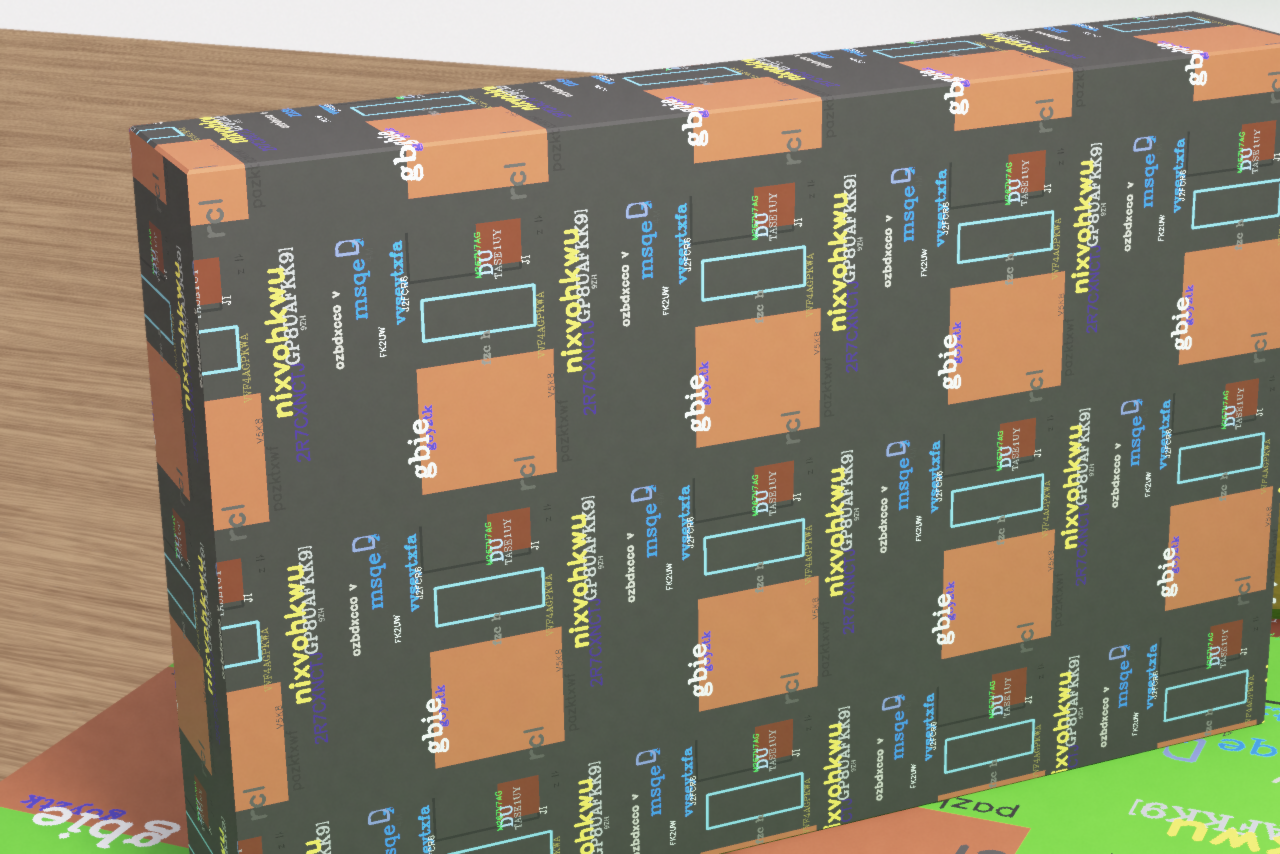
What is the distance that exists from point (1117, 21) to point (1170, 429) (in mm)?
114

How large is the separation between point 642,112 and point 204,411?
0.125m

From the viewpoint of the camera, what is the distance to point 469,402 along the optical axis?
606mm

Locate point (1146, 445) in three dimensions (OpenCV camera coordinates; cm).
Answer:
(13.7, 0.5, 69.6)

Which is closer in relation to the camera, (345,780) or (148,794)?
(345,780)

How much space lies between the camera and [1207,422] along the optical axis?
702 millimetres

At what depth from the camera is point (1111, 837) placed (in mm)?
683

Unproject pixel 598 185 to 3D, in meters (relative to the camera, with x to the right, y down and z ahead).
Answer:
(-0.010, -0.057, 0.603)

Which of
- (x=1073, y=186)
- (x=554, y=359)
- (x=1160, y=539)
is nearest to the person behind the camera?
(x=554, y=359)

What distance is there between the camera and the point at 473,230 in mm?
593

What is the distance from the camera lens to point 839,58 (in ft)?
2.187

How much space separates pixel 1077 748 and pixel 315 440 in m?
0.249

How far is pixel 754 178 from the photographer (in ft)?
2.035

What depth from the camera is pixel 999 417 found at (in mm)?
672

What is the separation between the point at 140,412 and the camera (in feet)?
11.877

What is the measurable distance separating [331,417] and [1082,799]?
245mm

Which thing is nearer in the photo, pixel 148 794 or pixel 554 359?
pixel 554 359

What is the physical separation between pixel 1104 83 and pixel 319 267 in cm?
21.1

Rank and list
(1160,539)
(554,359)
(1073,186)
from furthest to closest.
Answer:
(1160,539) > (1073,186) > (554,359)

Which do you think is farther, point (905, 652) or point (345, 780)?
point (905, 652)

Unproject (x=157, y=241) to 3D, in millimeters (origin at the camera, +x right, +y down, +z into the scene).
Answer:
(-112, -43, 596)

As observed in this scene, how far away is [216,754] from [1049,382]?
0.772 feet

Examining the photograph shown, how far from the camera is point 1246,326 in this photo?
0.698m
